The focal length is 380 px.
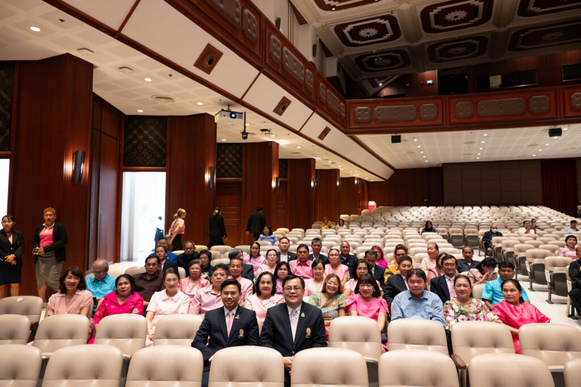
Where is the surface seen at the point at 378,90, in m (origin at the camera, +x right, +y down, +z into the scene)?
(4.35, -5.10, 18.92)

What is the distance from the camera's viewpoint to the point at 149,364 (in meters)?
2.49

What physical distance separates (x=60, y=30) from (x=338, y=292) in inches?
183

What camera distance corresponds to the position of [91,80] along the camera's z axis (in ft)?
19.3

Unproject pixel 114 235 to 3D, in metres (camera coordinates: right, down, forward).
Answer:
(-3.90, 0.93, 8.44)

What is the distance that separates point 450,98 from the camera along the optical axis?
42.2 feet

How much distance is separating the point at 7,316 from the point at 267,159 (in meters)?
9.16

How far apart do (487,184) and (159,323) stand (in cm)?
2224

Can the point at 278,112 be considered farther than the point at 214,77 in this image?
Yes

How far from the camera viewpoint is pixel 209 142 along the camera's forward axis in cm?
877

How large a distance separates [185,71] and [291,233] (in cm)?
566

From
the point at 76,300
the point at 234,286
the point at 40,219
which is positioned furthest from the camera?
the point at 40,219

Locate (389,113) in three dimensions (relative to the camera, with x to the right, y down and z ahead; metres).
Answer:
(3.36, -2.72, 12.95)

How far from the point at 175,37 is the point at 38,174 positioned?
282 cm

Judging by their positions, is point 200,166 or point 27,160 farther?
point 200,166

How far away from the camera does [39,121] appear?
5.64 meters

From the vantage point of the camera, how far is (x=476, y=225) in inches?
522

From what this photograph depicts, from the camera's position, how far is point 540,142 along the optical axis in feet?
51.3

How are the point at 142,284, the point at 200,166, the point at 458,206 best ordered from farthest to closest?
the point at 458,206
the point at 200,166
the point at 142,284

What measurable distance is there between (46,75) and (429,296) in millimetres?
6027

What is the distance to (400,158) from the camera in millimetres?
19984

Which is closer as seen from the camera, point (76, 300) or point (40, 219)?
point (76, 300)

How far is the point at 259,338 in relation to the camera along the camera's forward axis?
3207 millimetres
